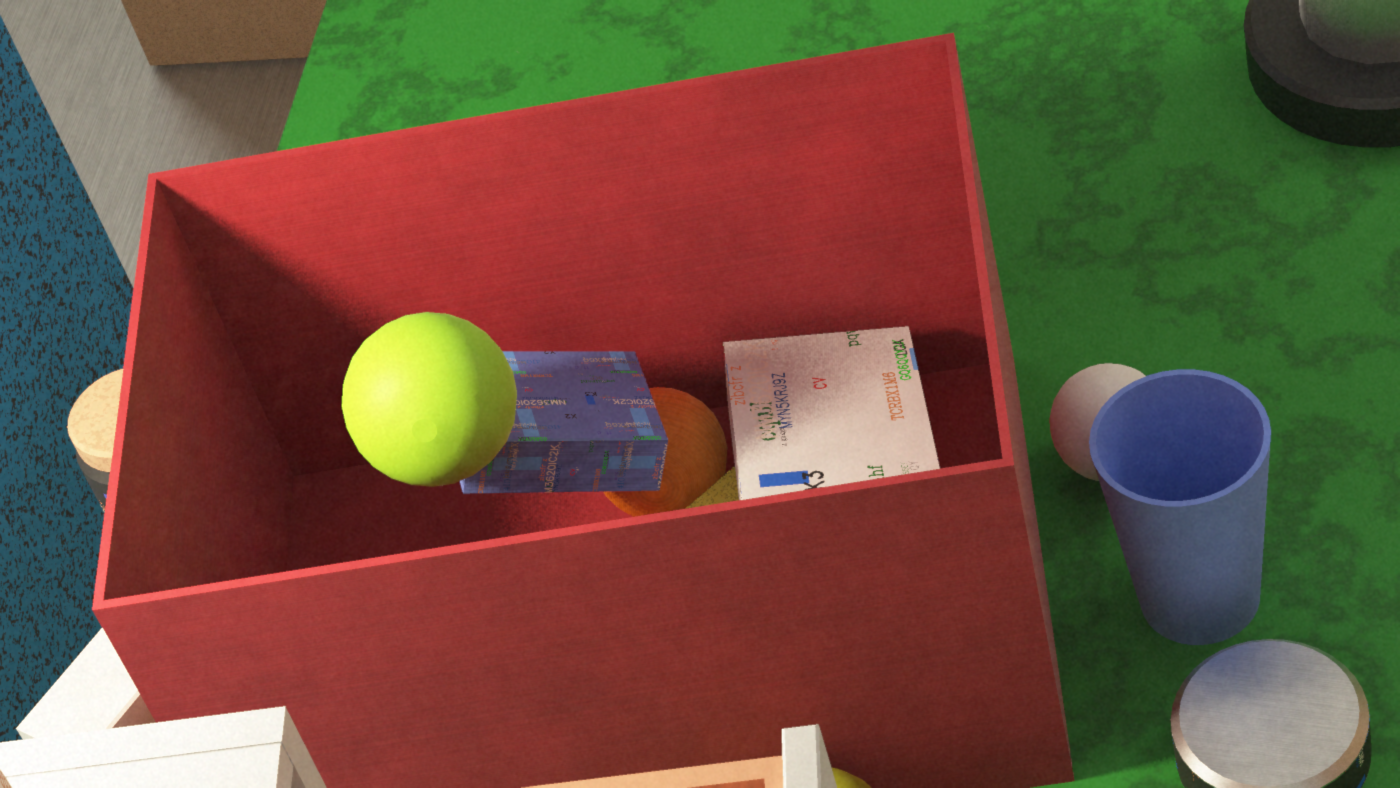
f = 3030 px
Check whether point (x=41, y=47) lies at a greater depth than the box @ (x=577, y=427). (Y/N)
=> Y.
Checking: how far is the cup @ (x=1183, y=459) from my camera right now? Round it. Tell me briefly.
=> 138cm, roughly.
Can you tell me whether the can @ (x=1271, y=720) or point (x=288, y=409) is closer to the camera? Answer in a sentence.
=> I'd say the can @ (x=1271, y=720).
Nearer to camera: point (x=1321, y=681), or point (x=417, y=538)? Tell me briefly.
=> Point (x=1321, y=681), it seems.
